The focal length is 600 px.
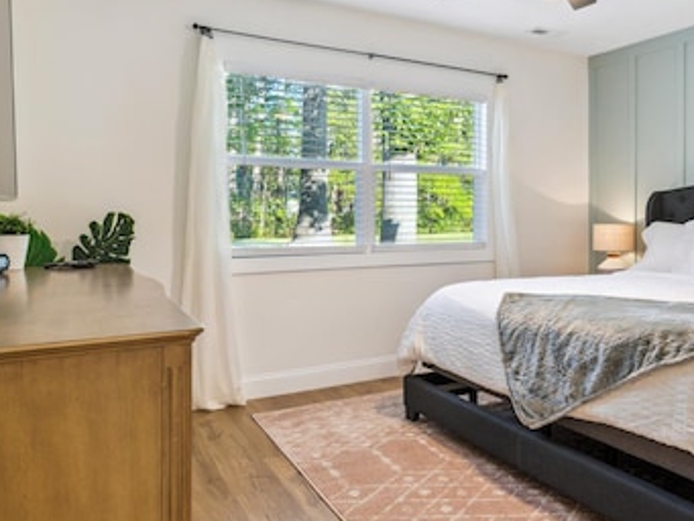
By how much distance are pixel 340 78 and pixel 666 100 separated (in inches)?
97.2

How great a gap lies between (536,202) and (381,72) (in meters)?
1.69

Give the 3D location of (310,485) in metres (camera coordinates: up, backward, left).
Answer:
(-0.93, -2.67, 0.13)

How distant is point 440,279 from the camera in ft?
14.6

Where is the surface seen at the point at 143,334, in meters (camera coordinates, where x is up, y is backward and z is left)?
(-0.12, -1.12, 0.33)

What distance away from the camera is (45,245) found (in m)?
3.08

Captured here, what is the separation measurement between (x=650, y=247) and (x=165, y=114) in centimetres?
326

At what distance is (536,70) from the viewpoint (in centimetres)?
470

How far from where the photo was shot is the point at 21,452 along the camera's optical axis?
3.54 ft

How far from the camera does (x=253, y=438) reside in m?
3.27

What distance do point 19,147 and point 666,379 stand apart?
331 centimetres

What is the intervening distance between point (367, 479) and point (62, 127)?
2.46 metres

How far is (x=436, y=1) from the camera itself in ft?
12.2

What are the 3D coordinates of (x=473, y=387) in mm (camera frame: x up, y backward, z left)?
(-654, -3084, -666)

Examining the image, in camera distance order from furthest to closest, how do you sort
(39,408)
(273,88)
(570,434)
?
(273,88)
(570,434)
(39,408)

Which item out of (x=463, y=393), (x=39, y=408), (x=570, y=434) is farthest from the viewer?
(x=463, y=393)

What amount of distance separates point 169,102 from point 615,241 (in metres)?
3.21

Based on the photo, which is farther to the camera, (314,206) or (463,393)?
(314,206)

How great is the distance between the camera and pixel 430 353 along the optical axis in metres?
3.15

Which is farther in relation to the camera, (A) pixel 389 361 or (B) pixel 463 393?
(A) pixel 389 361

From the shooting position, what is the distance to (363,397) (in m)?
3.83

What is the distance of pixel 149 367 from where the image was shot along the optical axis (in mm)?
1137
